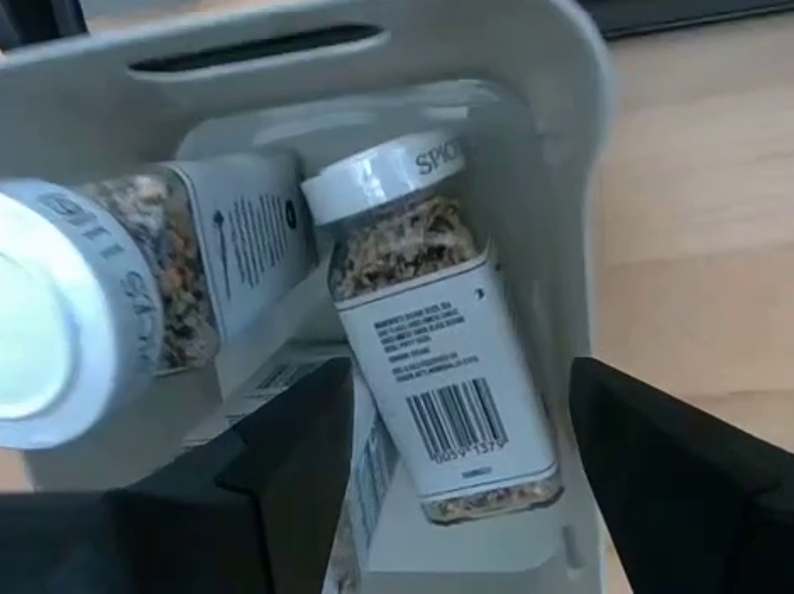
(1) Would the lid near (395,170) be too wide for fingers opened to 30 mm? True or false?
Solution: False.
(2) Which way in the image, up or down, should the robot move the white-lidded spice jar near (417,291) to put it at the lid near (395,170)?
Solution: Up.
